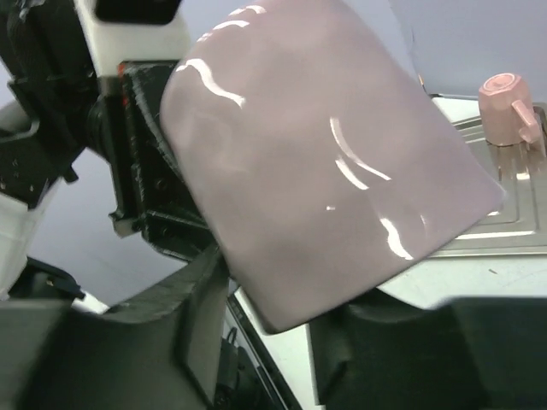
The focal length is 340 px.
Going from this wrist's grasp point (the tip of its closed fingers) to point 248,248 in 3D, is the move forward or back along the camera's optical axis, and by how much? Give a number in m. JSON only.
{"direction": "back", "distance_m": 0.048}

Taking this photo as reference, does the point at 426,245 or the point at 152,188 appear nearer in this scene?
the point at 426,245

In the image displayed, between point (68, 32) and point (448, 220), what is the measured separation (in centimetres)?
22.5

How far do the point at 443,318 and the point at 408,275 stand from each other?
22.40 inches

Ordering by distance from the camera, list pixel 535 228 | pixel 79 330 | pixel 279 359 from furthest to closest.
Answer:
pixel 279 359 → pixel 535 228 → pixel 79 330

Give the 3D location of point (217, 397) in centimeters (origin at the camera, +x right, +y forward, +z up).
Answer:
(-7.9, 48.8, -28.3)

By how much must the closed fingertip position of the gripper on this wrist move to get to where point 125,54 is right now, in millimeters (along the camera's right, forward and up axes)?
(-68, 12, 91)

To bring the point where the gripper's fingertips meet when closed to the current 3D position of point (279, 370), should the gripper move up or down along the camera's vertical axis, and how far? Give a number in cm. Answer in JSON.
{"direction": "down", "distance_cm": 26.8}

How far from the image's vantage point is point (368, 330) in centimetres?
5.6

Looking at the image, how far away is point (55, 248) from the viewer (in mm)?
632

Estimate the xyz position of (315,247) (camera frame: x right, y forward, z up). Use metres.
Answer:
(0.012, 0.090, -0.012)

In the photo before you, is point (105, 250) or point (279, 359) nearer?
point (279, 359)

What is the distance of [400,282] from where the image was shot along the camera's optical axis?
0.556 meters

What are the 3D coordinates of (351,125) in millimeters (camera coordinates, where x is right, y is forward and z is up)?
(22, 91, 21)

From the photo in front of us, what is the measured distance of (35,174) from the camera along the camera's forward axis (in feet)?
0.805

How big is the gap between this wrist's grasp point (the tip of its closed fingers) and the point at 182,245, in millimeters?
59

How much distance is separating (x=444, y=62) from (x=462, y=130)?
0.180 m

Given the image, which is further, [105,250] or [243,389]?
[105,250]

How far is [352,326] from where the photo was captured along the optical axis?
0.217 ft

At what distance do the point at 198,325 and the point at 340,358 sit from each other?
0.037 meters

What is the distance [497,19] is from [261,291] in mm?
739

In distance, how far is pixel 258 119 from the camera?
9.8 cm

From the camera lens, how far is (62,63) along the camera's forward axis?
205mm

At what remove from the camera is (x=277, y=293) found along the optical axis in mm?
97

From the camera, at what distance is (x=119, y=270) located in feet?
2.291

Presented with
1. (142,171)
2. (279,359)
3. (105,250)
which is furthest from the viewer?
(105,250)

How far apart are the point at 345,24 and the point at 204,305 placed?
0.090 metres
